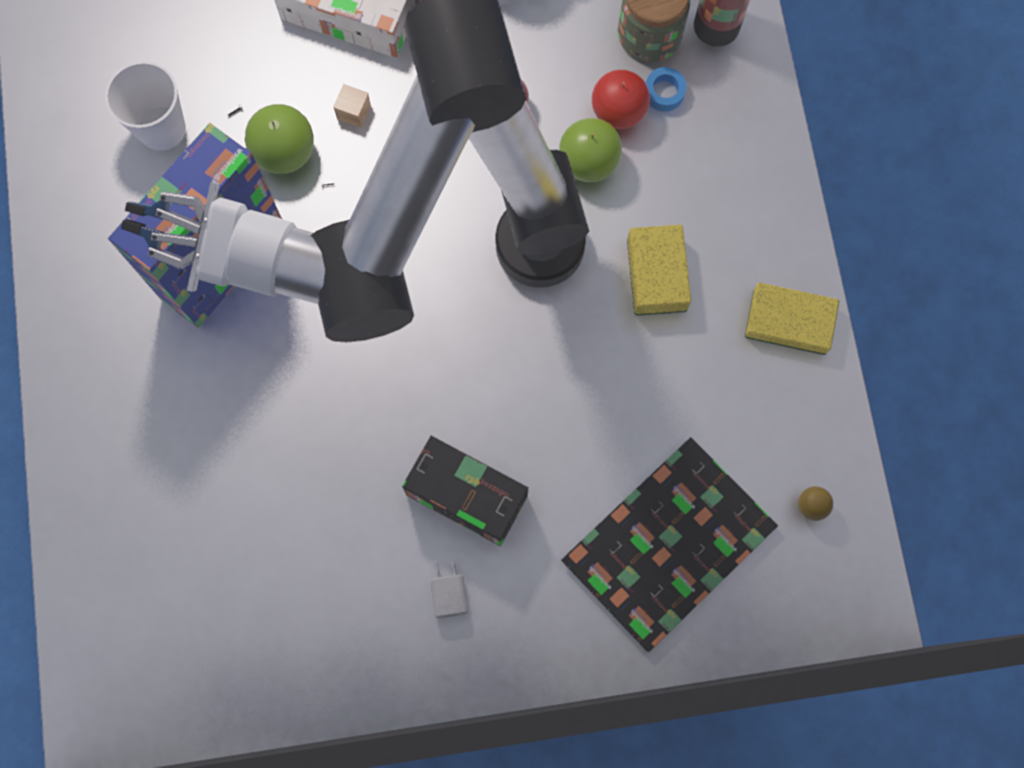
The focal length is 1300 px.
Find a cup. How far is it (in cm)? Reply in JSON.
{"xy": [146, 104], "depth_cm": 160.6}
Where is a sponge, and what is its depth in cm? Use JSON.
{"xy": [658, 270], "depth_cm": 153.5}
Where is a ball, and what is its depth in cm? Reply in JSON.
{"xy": [815, 503], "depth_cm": 146.9}
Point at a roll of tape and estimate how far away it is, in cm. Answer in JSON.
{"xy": [671, 78], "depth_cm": 162.3}
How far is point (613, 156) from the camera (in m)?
1.549
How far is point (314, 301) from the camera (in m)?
1.186
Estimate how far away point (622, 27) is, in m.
1.604
